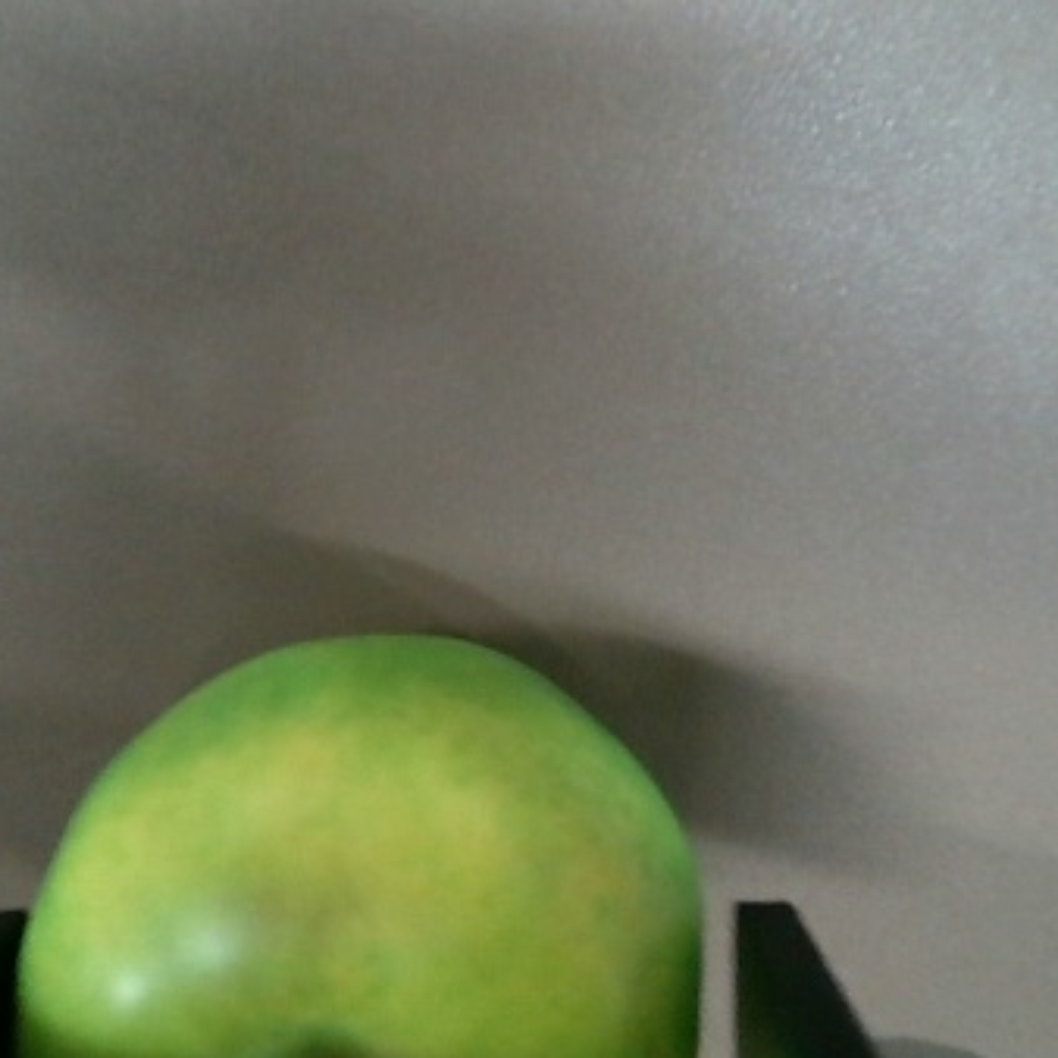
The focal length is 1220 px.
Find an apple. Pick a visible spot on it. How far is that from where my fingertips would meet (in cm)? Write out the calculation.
Where the fingertips would meet: at (388, 931), depth: about 16.4 cm
Apple: at (367, 937), depth: about 11.9 cm
Ahead = object depth - fingertip depth = 11.9 - 16.4 = -4.5 cm
Right of the fingertips: about 0.1 cm
Down from the fingertips: about -1.6 cm
Straight-line distance = sqrt(ahead^2 + right^2 + down^2) = sqrt((-4.5)^2 + 0.1^2 + (-1.6)^2) = 4.8 cm
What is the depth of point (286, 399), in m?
0.165
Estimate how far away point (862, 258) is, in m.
0.154
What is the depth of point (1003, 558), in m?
0.163
